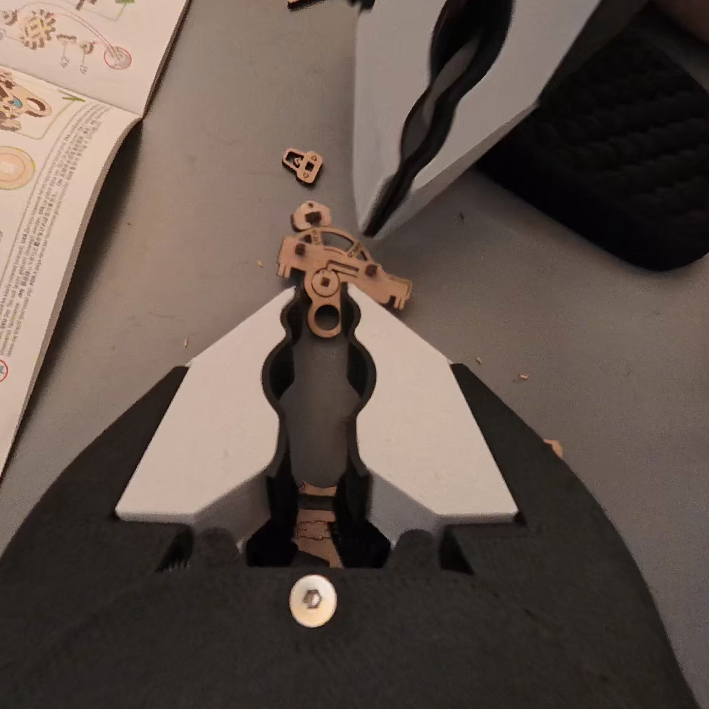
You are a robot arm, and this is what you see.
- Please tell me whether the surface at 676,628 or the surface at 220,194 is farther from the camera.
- The surface at 676,628
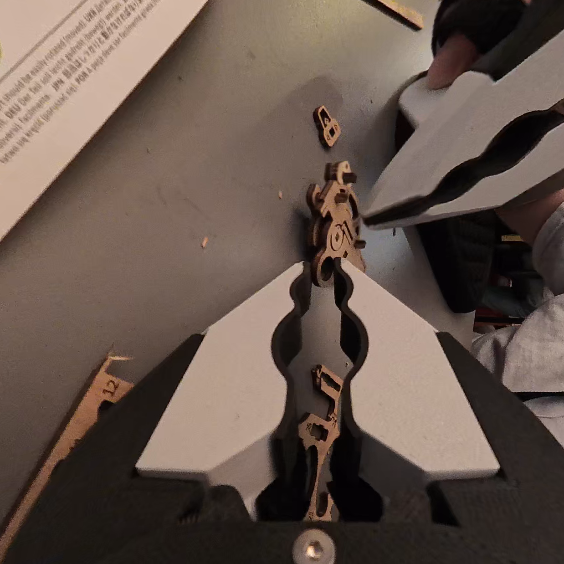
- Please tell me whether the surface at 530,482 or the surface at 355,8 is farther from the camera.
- The surface at 355,8
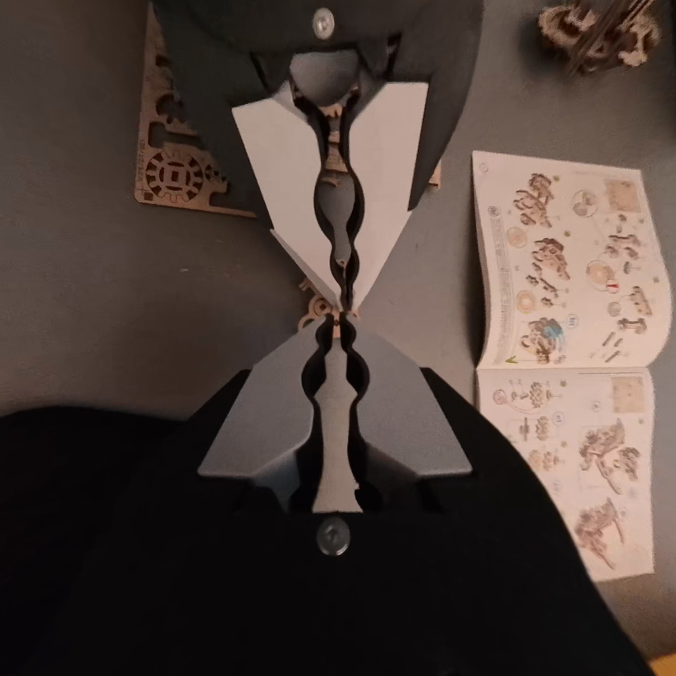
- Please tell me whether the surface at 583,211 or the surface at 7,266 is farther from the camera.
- The surface at 583,211
